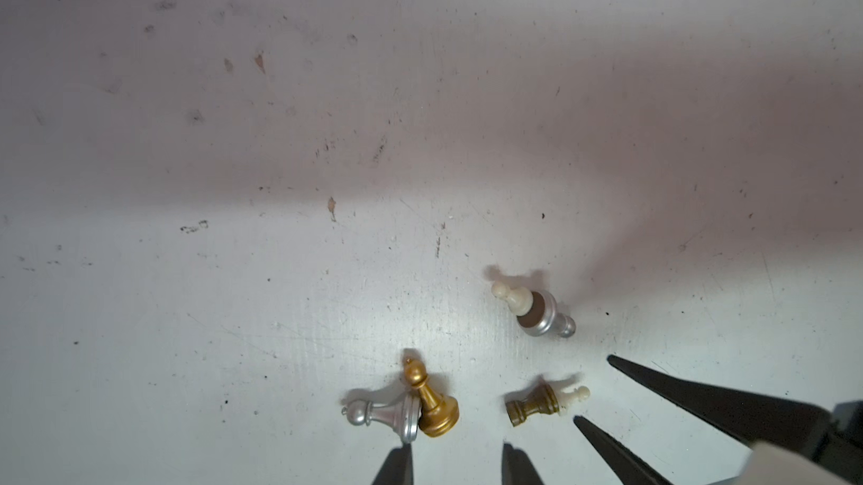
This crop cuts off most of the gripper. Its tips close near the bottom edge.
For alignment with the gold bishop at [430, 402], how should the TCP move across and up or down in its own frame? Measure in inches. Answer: It's 0.5in left and 2.5in down in the gripper's frame.
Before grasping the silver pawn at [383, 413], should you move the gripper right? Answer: No.
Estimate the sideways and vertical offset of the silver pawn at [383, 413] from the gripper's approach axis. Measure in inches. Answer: The alignment correction needed for the silver pawn at [383, 413] in the gripper frame is 1.5in left and 2.7in down.
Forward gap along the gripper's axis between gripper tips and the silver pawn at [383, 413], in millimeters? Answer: Still 79mm.
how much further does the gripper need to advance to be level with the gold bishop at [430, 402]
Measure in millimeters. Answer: Looks like 82mm.
